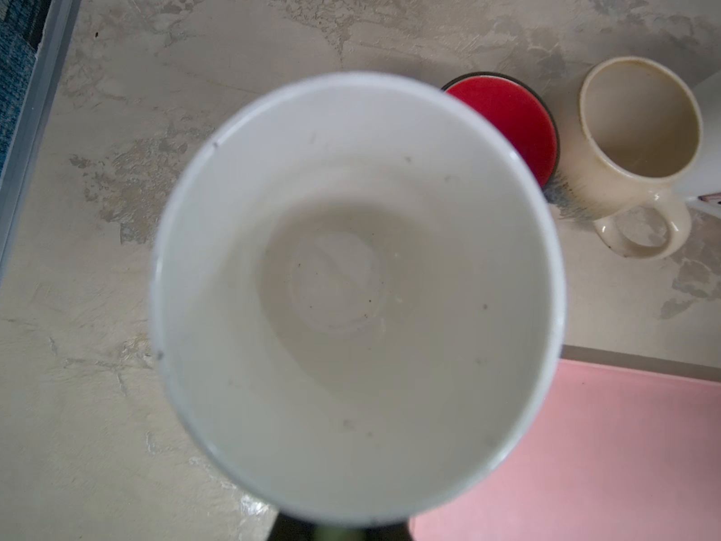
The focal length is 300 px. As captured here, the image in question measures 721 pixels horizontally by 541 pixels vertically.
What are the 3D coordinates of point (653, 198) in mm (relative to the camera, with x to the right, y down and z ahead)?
(193, -45, 213)

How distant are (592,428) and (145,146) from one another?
0.44 metres

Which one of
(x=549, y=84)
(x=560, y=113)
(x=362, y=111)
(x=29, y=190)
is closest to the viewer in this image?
(x=362, y=111)

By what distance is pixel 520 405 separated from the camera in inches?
2.50

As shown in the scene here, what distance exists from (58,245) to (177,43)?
0.20 m

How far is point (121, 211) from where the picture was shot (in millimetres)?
246

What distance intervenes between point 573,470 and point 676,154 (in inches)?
9.01

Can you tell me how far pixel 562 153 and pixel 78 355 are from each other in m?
0.39

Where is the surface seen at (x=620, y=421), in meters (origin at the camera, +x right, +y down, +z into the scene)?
(0.212, 0.115, 0.268)

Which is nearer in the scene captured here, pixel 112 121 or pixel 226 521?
pixel 226 521

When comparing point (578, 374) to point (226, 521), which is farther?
point (578, 374)

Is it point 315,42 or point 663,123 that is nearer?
point 663,123

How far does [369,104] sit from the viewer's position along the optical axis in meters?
0.06

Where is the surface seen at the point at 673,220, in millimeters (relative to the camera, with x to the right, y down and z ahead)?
(204, -31, 213)

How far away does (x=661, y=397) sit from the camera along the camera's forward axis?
275 mm

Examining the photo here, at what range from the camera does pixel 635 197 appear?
21.2 centimetres

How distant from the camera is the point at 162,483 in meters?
0.22

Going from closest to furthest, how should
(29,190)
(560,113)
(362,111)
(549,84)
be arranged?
(362,111), (560,113), (29,190), (549,84)

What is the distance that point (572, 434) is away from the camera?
0.26 m

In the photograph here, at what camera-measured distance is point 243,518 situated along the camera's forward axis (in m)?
0.23

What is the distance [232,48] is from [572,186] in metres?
0.31

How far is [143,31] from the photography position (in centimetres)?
26.9

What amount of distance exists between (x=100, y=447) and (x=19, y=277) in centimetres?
14.7
